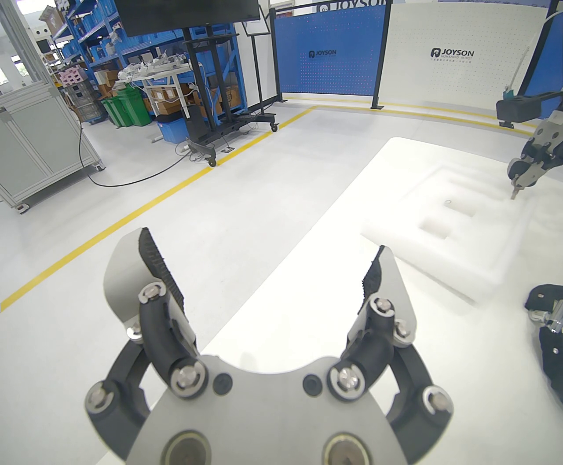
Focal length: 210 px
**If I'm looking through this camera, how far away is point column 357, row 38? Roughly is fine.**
231 cm

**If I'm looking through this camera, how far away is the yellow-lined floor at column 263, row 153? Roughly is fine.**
208 cm

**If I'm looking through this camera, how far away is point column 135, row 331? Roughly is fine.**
8 cm

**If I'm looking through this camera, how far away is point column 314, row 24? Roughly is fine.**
246 cm

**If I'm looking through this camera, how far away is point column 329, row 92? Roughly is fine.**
293 cm

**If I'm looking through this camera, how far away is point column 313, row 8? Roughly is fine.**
240 cm

